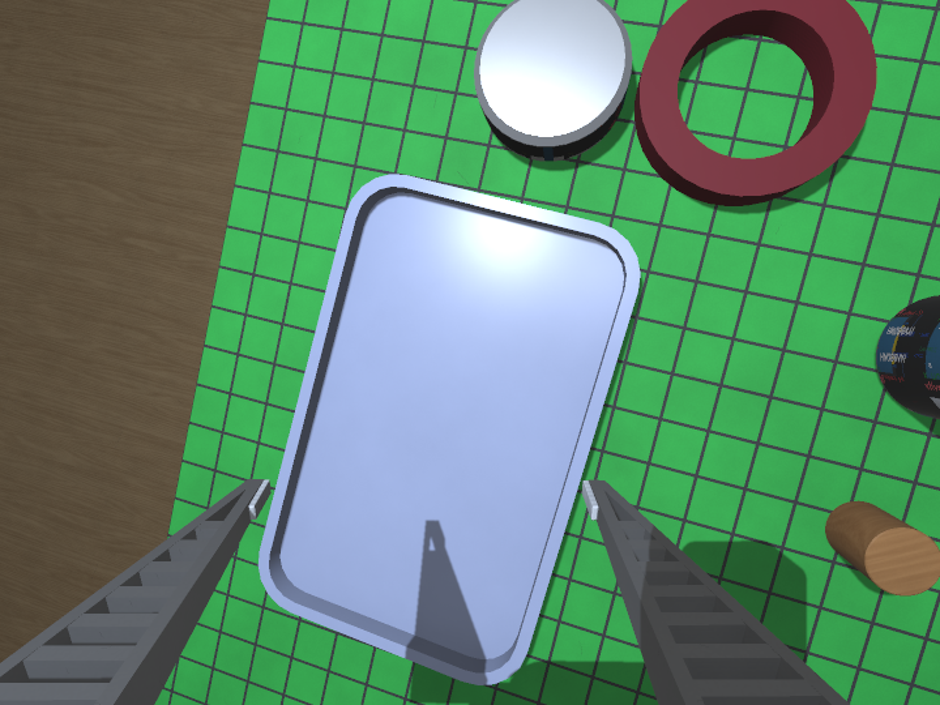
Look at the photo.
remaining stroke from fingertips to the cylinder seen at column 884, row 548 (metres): 0.066
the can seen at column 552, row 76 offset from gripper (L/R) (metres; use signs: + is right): +0.060
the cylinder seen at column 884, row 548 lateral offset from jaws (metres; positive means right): +0.215
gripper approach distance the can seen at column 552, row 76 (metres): 0.177
